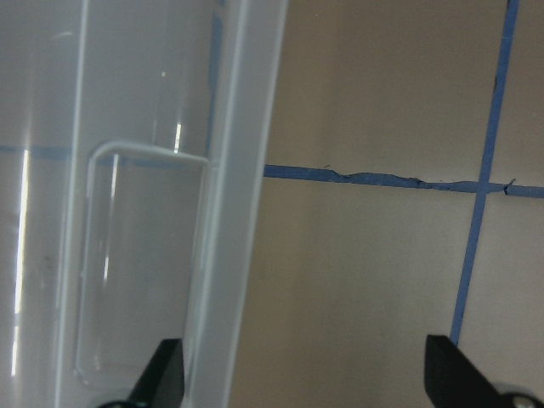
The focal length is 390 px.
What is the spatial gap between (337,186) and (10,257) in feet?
0.867

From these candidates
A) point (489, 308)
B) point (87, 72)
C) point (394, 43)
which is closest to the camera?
point (87, 72)

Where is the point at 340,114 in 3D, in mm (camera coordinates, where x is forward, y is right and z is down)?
(318, 51, -71)

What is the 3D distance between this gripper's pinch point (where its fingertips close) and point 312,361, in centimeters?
21.3

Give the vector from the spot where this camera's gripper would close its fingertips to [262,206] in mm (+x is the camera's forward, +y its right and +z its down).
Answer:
(163, -23, -56)

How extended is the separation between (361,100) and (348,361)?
0.761 feet

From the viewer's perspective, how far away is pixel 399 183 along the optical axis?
336 millimetres

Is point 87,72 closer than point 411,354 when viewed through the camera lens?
Yes

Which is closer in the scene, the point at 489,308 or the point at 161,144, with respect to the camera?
the point at 161,144

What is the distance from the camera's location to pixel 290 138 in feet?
1.037

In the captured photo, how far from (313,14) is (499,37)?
15.9 centimetres

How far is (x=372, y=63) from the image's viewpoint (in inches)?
12.37

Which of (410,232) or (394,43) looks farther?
(410,232)

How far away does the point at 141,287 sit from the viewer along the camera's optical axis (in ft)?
1.051

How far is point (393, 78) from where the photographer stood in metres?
0.319

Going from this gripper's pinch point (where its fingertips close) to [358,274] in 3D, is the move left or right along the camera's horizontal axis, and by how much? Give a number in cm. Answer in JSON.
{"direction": "right", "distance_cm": 6.0}

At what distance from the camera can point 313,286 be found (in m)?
0.342

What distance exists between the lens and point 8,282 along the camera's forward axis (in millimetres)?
305

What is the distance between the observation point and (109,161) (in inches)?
11.81

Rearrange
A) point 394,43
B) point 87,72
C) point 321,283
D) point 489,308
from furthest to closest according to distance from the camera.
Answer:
point 489,308 > point 321,283 > point 394,43 > point 87,72

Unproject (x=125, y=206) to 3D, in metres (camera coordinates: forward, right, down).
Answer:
(0.307, -0.119, 0.004)

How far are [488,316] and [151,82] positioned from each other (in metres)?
0.364

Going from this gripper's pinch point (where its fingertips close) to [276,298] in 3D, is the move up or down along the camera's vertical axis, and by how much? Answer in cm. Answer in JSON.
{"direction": "down", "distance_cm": 2.4}

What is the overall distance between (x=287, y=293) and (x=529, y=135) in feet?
0.834

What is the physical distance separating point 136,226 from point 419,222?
0.239 metres

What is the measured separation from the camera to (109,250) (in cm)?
31.2

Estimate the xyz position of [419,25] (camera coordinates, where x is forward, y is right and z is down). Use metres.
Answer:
(0.314, 0.114, -0.141)
